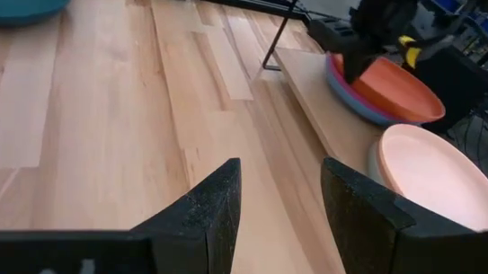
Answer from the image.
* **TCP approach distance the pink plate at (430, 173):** 24.2 centimetres
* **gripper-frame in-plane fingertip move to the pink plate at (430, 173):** 22.1 centimetres right / 15.1 centimetres down
